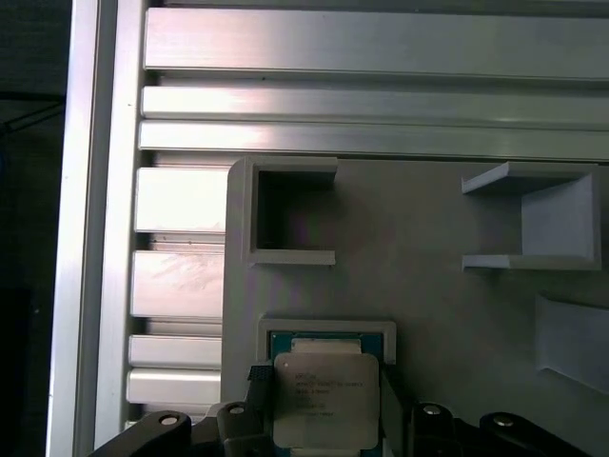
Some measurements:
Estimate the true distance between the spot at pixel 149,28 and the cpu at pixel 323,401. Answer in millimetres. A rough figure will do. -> 191 mm
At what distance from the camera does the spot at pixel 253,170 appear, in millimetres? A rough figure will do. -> 134 mm
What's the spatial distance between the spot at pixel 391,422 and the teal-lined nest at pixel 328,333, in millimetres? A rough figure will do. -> 41 mm
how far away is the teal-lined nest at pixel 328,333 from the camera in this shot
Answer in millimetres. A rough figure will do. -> 157 mm
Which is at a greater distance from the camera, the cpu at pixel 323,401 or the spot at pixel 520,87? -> The spot at pixel 520,87
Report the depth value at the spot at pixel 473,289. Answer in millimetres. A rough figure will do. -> 170 mm
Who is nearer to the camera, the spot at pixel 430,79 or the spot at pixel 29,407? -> The spot at pixel 430,79
